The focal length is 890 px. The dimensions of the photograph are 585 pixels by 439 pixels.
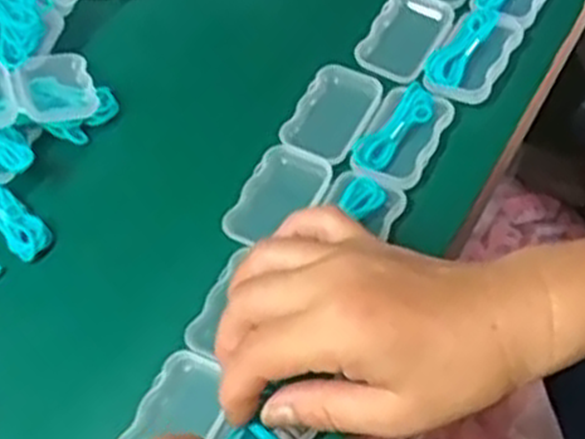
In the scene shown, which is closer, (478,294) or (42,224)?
(478,294)

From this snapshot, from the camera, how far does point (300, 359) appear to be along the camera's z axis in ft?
1.072

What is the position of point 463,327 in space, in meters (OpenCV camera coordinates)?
(0.062, 0.039, 0.320)

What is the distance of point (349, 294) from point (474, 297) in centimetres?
4.8

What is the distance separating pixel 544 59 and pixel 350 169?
0.132 meters

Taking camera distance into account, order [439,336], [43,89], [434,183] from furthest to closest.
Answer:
[43,89], [434,183], [439,336]

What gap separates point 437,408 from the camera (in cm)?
32.6

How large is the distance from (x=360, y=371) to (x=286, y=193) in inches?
5.57

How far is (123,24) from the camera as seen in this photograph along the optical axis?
540 millimetres

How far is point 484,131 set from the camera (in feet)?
1.489

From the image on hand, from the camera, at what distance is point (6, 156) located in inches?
18.13

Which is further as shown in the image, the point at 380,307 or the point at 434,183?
the point at 434,183

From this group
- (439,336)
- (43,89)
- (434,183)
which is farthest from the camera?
(43,89)

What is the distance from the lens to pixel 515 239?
1109 millimetres

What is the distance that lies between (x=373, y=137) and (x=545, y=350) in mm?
154

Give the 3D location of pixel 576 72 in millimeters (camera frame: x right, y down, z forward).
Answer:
(449, -233, 1380)

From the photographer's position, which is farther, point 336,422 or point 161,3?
point 161,3

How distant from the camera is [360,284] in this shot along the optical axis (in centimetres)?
32.7

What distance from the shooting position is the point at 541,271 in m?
0.334

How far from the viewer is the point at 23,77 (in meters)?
0.505

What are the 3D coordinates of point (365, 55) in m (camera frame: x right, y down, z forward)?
(0.040, -0.089, 0.484)

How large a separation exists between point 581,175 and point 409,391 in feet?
3.005

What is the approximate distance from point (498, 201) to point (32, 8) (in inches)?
29.80
